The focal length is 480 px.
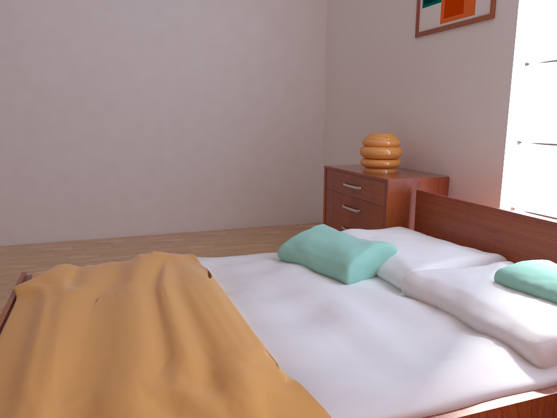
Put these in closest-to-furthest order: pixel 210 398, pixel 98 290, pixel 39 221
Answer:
pixel 210 398 < pixel 98 290 < pixel 39 221

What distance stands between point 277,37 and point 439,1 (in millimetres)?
1572

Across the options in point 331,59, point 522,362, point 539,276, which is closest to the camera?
point 522,362

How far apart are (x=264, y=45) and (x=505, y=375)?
335cm

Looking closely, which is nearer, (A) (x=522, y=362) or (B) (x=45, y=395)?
(B) (x=45, y=395)

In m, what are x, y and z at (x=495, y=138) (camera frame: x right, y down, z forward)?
(1.10, -0.36, 2.43)

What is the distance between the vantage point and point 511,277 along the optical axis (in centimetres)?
160

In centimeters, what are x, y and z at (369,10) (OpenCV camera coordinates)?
(66, -143, 348)

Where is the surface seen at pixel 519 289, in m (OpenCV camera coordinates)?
(0.78, 0.26, 1.57)

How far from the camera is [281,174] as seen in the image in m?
4.24

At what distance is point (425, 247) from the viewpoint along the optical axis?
2.14 metres

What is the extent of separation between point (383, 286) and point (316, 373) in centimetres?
78

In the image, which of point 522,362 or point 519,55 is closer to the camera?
point 522,362

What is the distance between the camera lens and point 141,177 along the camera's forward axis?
3837 mm

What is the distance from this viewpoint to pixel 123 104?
3.69m

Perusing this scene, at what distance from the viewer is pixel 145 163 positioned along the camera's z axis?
3828 millimetres

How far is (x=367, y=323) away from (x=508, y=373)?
42cm

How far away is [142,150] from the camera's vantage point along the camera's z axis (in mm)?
3803

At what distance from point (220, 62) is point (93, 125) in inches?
43.6

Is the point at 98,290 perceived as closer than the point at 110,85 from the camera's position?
Yes

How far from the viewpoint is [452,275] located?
1723mm

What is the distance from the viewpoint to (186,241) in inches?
147

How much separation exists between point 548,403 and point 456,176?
1.70 metres
